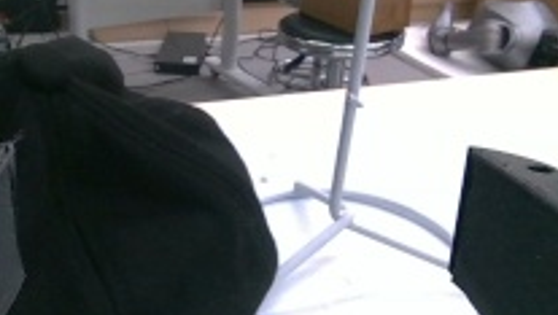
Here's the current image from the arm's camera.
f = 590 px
**Question:** In this picture, how far from the camera is point (470,57)?
**Answer:** 106.2 inches

**Question:** Need depth of point (400,12) from the camera.
**Answer:** 58.4 inches

**Question:** Give the depth of point (268,275) relative to the camera.
**Answer:** 9.6 inches

**Question:** How far away does point (98,208) sit from the point where this was shot?
**Answer:** 7.8 inches

**Question:** Find the difference in distance from the camera, point (246,63) versus point (502,98).
**Answer:** 73.0 inches

**Question:** Give the 3D distance separating point (502,98) and point (98,208).
**Answer:** 17.3 inches

**Question:** Find the depth of point (95,224).
**Answer:** 7.7 inches

